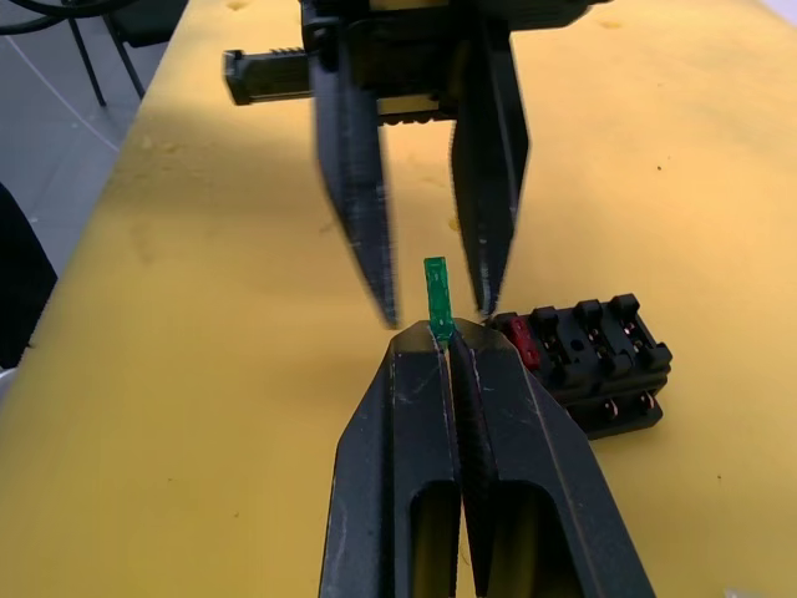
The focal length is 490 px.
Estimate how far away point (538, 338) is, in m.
0.176
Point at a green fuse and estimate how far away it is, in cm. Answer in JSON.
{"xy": [441, 323], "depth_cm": 9.7}
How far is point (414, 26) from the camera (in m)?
0.118
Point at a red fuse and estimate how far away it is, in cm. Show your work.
Location: (516, 324)
Edges: (511, 317), (534, 370)
Apparent size = sqrt((534 - 511)**2 + (370 - 317)**2) = 58 px
Physical size ~ 2.1 cm
Depth = focal length * physical size / apparent size = 490 * 2.1 / 58 = 17.7 cm
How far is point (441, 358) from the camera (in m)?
0.077
